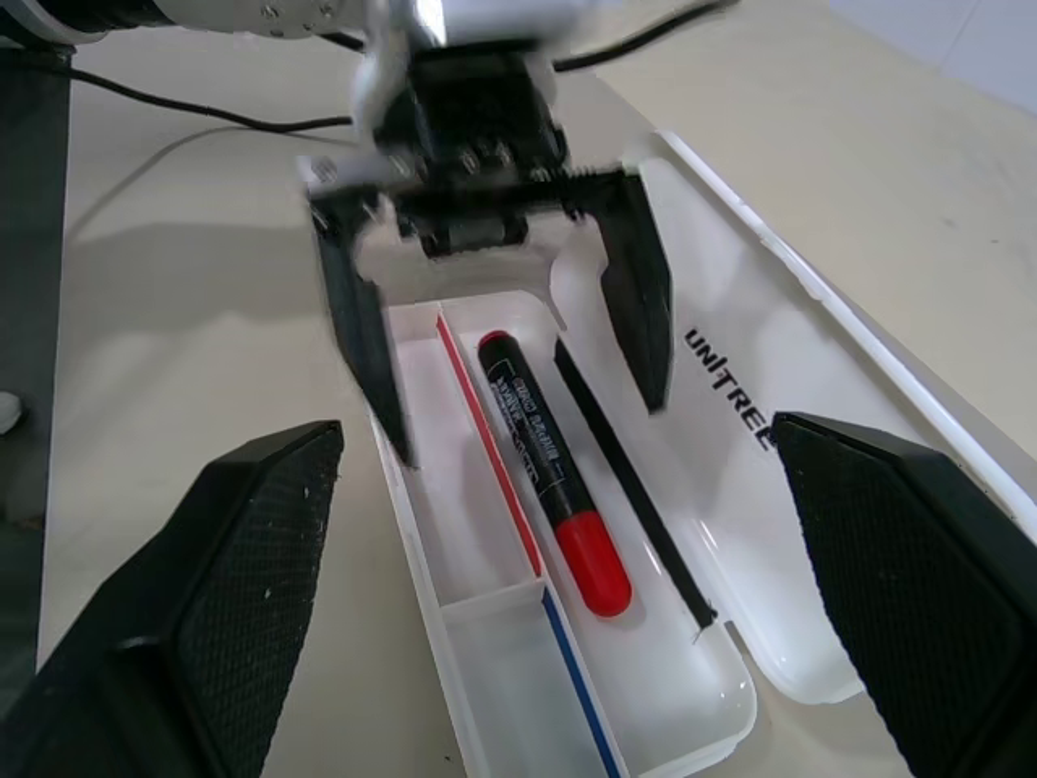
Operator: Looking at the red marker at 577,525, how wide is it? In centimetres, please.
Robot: 1.6cm
